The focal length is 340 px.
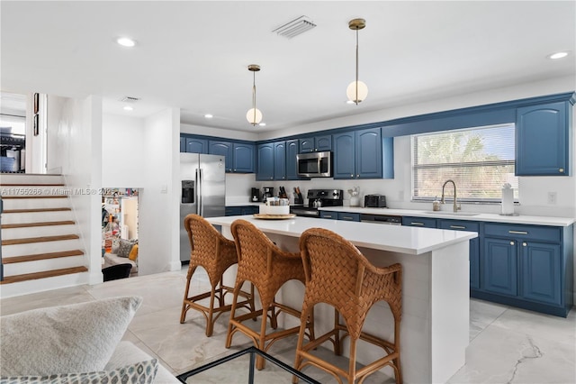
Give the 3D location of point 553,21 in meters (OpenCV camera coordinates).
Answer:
(1.88, -1.21, 2.44)

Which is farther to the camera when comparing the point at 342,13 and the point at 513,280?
the point at 513,280

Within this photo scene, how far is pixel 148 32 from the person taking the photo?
2615 millimetres

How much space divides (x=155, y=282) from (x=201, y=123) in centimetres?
297

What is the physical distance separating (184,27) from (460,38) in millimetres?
2132

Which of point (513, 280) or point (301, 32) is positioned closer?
point (301, 32)

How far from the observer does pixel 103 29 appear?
2.57 metres

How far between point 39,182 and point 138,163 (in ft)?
5.70

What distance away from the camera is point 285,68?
3.37 m

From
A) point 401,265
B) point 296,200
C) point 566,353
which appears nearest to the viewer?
point 401,265

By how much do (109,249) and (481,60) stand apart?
267 inches

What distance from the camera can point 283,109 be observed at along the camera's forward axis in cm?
511

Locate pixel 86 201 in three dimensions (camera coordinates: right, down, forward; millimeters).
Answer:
(-2619, 123, 4484)

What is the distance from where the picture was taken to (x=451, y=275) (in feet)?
7.10

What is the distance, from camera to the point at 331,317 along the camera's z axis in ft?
8.32

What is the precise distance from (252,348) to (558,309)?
3.32 meters

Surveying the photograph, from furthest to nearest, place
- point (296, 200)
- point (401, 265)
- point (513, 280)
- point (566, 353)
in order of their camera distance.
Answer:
point (296, 200) > point (513, 280) > point (566, 353) > point (401, 265)

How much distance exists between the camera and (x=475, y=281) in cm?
374

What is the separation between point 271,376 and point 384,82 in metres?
3.12

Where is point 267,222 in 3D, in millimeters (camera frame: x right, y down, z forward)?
(-174, 259, 2955)

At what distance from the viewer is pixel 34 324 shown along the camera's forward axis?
2.72 ft

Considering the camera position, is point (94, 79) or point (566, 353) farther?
point (94, 79)

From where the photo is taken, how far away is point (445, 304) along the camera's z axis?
2115 mm
